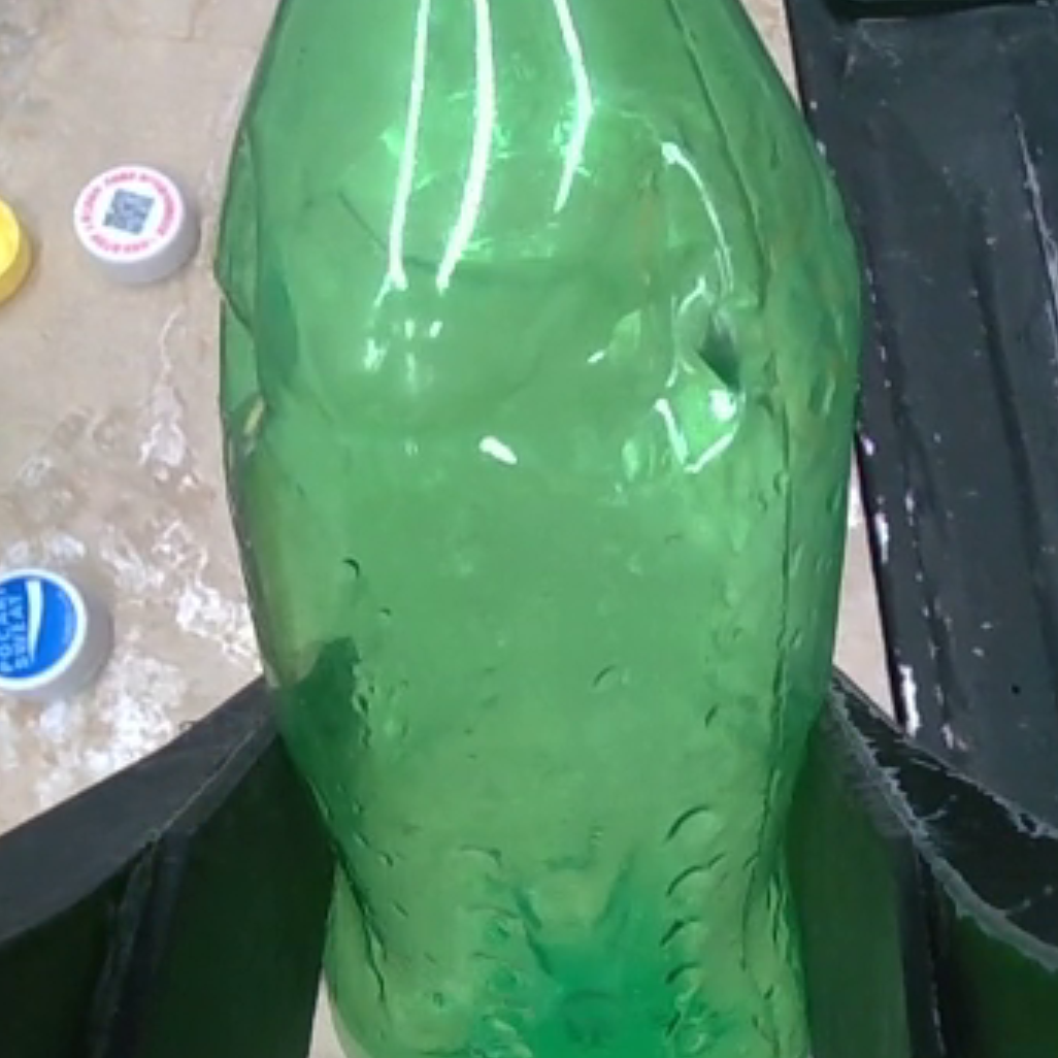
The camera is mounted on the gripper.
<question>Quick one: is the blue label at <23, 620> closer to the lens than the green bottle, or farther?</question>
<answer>Farther.</answer>
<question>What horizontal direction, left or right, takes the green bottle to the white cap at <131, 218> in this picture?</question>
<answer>Left.</answer>
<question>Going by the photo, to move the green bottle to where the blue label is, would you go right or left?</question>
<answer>Left.</answer>
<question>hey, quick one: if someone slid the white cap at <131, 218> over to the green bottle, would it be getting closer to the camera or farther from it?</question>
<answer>Closer.</answer>
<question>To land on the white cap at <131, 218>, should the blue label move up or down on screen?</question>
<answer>Up.</answer>
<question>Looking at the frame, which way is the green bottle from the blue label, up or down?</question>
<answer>Up.</answer>
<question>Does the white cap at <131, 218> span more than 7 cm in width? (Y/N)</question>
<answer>N.</answer>
